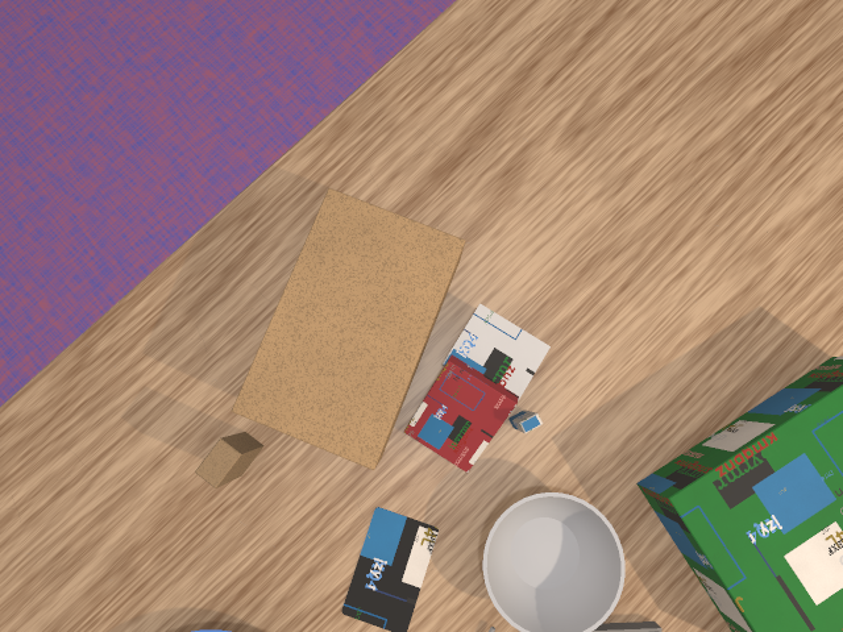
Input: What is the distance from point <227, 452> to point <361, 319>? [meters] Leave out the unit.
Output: 0.136
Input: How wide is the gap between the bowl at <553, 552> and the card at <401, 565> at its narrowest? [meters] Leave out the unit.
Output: 0.044
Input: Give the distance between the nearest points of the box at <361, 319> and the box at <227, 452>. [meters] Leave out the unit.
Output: 0.022
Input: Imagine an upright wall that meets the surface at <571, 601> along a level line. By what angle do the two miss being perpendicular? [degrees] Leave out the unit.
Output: 47
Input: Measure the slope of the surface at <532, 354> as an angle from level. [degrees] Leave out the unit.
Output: 0
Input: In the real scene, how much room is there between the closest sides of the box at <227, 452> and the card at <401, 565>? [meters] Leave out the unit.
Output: 0.104
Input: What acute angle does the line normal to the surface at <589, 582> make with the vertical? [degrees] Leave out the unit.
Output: 48
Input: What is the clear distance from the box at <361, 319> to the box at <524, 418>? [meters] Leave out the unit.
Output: 0.085
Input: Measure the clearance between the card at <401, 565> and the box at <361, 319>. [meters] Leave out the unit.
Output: 0.039
